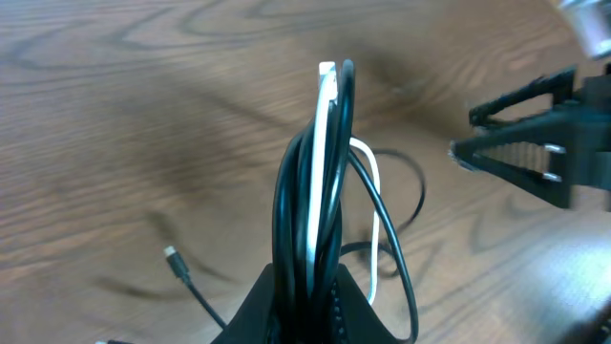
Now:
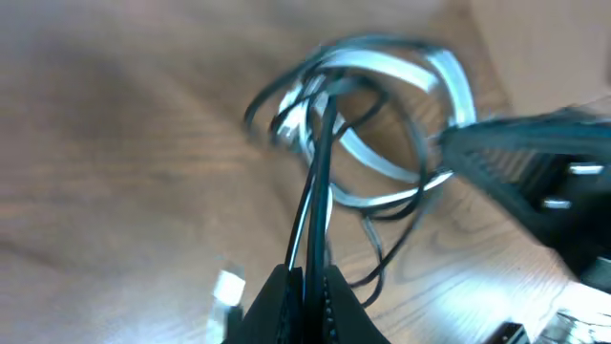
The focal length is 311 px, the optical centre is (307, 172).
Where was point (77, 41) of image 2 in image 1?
[142, 92]
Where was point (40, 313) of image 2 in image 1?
[154, 311]
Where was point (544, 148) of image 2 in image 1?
moved
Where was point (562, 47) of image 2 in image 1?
out of view
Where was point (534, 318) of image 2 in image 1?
out of view
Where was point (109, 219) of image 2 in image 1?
[190, 229]
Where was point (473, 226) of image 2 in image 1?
hidden
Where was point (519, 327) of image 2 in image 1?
out of view
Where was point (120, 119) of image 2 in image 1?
[185, 147]
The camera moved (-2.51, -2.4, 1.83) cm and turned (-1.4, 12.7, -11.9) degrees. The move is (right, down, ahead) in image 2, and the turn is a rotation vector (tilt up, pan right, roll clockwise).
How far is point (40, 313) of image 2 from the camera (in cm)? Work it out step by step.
In image 1: (154, 311)
Lens distortion: small
Corrected for the turn = (154, 311) rotated by (1.4, -12.7, 11.9) degrees = (28, 276)
Shift in y = 276 − 313 = -37 px
Pixels from centre = 276 − 172 = 104 px
Depth = (focal length × move down − pixels from centre × move ahead) ÷ shift = (311 × (-2.4) − 104 × 1.83) ÷ (-37) = (-746.4 − 190.32) ÷ (-37) = -936.72 ÷ (-37) = 25.3 cm
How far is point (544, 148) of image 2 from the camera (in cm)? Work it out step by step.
In image 1: it moved, so can't triangulate
Depth by eye ≈ 14.8 cm
